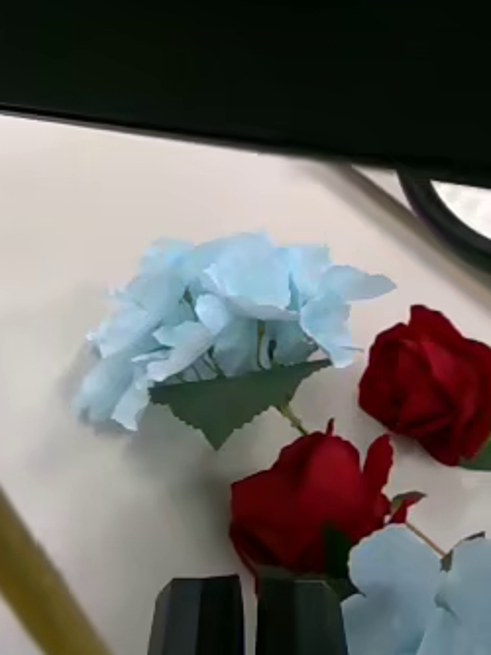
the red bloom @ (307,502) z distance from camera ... 34.7 cm.
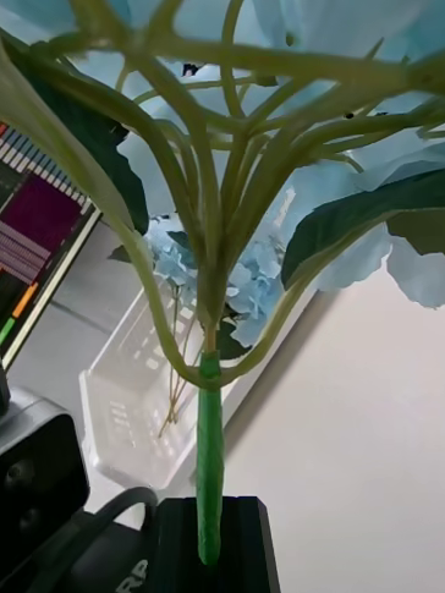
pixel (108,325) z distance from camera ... 226.8 cm.
